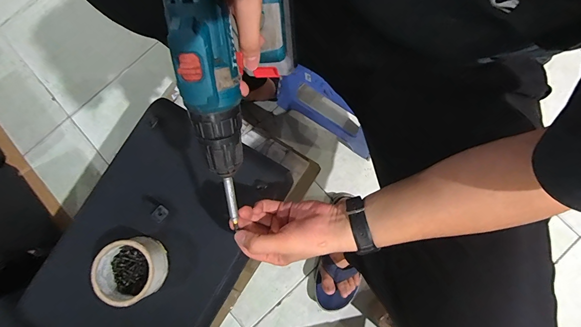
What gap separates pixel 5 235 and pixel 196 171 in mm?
592

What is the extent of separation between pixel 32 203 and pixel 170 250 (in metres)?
0.615

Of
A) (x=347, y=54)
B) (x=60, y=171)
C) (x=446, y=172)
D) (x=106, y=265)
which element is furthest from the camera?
(x=60, y=171)

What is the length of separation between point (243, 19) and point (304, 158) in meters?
0.494

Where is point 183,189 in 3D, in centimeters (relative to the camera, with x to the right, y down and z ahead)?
(-17.2, 4.2, 49.5)

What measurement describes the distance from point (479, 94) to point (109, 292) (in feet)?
1.834

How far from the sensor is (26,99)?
932mm

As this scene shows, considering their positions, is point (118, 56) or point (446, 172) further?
point (118, 56)

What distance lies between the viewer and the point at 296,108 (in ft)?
2.758

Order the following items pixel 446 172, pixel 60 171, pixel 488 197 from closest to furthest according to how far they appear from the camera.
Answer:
pixel 488 197
pixel 446 172
pixel 60 171

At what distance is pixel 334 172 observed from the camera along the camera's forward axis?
0.850 m

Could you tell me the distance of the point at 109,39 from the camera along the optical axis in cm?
92.1

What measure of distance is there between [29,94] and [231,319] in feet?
2.947

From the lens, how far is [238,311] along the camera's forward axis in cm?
80.5

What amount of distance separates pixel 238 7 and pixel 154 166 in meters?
0.315

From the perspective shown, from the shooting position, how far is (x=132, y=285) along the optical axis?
17.84 inches

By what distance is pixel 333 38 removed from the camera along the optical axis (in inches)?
15.74

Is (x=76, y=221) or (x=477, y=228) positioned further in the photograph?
(x=76, y=221)

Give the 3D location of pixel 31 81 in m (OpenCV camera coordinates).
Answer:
(-0.794, -0.250, 0.941)

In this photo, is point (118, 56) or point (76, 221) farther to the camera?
point (118, 56)

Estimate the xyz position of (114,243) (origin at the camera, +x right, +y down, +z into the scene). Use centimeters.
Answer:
(-24.8, 11.3, 43.4)

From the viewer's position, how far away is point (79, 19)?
92.5 cm

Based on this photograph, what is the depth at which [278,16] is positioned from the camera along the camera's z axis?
1.196 ft
